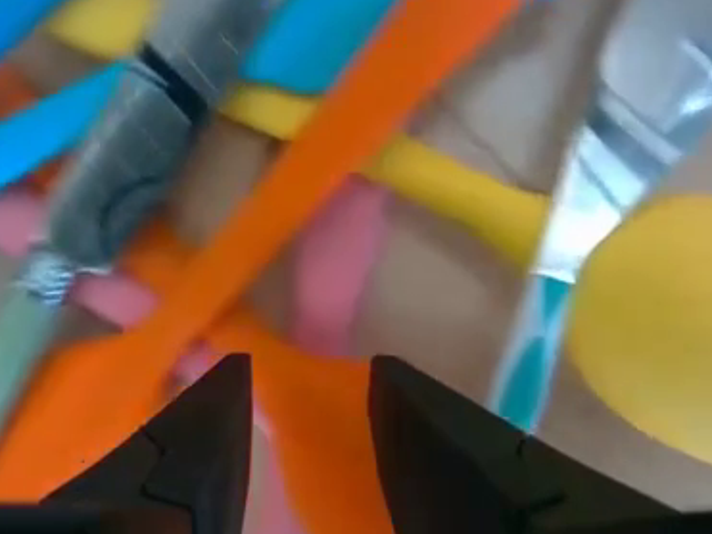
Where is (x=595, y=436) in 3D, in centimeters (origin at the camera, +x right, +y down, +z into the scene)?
(4.8, 3.5, 13.5)

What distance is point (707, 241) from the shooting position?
0.376 ft

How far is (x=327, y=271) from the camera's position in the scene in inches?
5.17

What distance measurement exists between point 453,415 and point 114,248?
80 mm

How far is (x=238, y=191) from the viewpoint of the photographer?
0.136 metres

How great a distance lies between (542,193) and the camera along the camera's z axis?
0.441 ft

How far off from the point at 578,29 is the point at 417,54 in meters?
0.039

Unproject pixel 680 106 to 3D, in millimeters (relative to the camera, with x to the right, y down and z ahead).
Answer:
(57, -29, 123)

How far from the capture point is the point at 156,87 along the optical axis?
119 mm

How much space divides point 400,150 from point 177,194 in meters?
0.051

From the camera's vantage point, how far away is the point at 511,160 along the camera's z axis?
0.442 ft

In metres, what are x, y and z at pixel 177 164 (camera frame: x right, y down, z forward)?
(-0.037, -0.021, 0.125)

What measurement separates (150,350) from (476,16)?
87 mm

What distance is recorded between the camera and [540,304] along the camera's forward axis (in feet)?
0.380

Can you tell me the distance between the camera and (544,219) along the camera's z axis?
0.119m

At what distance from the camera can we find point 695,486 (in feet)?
0.442

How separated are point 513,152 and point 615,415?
5.7 centimetres

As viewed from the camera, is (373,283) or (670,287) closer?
(670,287)

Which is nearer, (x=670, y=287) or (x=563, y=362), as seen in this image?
(x=670, y=287)

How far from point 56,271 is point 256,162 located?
49mm
